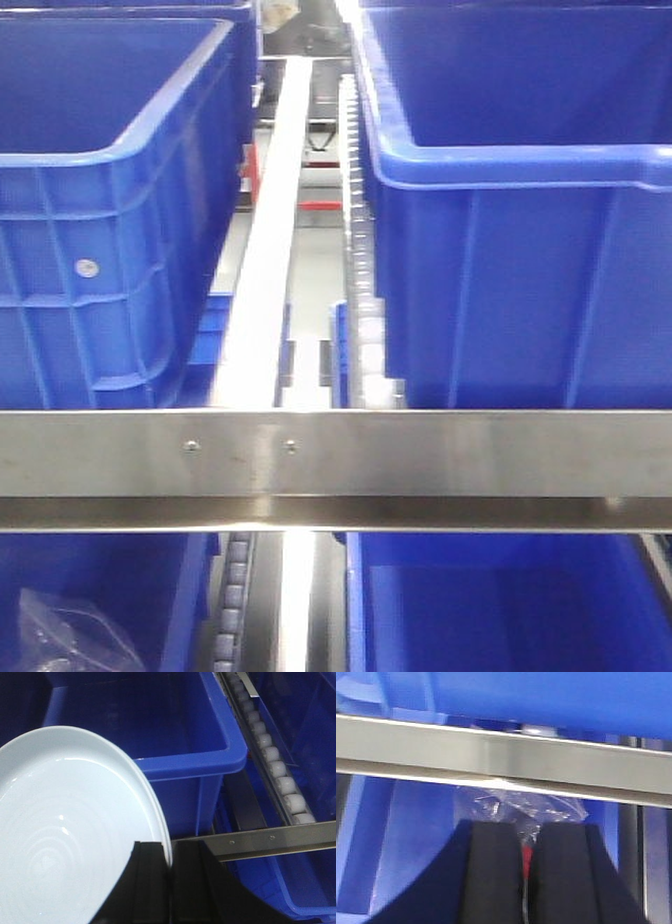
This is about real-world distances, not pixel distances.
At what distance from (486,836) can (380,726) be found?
23.2cm

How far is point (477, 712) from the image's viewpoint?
12.80 inches

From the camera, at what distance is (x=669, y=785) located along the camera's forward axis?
0.37 metres

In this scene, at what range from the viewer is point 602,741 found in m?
0.34

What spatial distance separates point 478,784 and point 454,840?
278 mm

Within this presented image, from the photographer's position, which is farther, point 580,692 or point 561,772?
point 561,772

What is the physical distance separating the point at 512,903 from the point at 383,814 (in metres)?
0.72

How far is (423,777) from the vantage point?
393 mm

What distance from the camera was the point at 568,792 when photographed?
38.3 cm

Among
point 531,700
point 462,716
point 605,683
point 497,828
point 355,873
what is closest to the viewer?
point 497,828

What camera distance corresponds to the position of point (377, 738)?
34.6cm

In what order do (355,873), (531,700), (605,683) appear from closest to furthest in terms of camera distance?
(605,683) → (531,700) → (355,873)

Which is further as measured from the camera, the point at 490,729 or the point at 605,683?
the point at 490,729

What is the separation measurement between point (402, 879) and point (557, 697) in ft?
1.96

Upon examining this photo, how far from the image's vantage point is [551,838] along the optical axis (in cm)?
11.2

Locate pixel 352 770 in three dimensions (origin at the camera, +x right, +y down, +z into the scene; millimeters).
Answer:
(-115, -21, 401)

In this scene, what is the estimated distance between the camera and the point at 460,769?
1.271ft

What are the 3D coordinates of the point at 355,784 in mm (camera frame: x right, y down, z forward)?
(-199, -18, 709)

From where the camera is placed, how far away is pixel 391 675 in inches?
11.61

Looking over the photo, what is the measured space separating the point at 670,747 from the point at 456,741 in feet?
0.46

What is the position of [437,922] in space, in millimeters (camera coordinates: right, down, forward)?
(-10, 19, 82)

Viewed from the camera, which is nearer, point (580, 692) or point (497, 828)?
point (497, 828)

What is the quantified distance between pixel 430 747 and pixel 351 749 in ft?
0.20
